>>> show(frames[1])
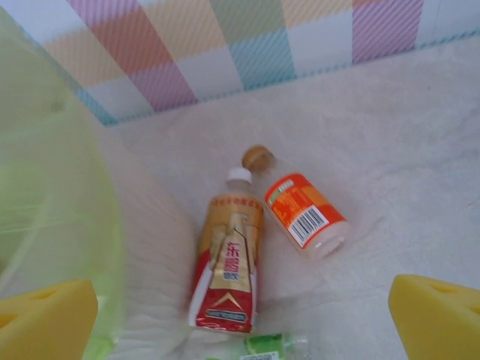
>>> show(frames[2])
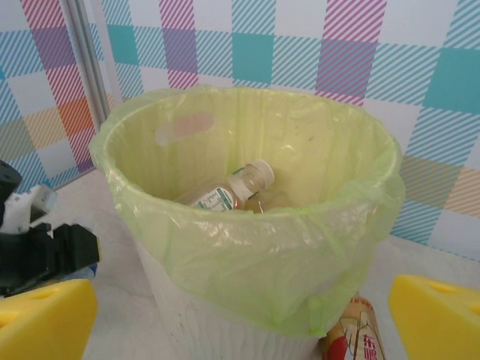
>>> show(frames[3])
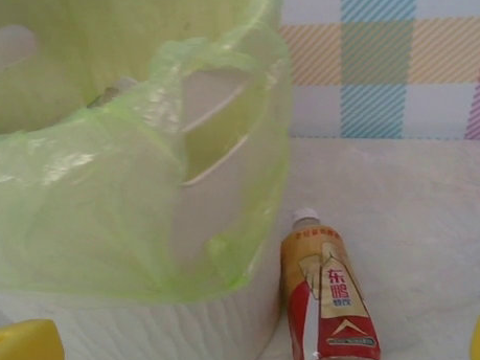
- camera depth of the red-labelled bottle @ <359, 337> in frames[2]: 349 mm
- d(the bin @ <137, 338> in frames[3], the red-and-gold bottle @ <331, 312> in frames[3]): 158 mm
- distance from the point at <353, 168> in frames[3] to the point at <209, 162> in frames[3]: 383 mm
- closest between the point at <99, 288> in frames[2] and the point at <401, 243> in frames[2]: the point at <99, 288> in frames[2]
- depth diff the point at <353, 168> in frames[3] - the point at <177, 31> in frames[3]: 188 mm
